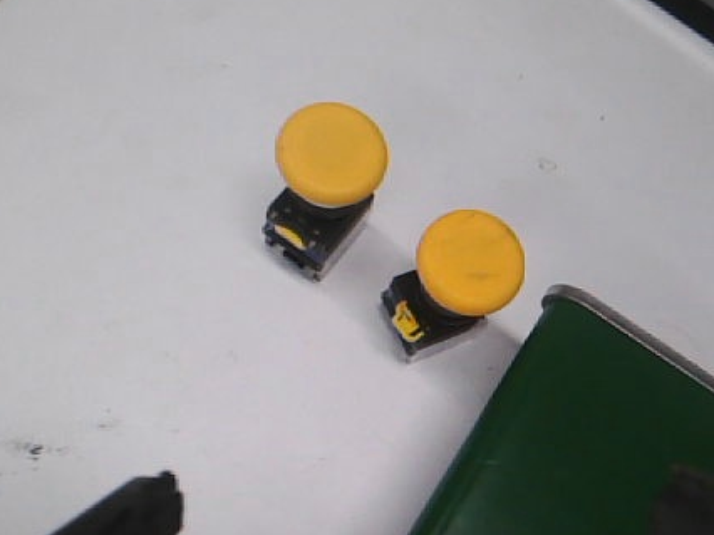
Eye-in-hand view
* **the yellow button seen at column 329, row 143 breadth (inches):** 1.5
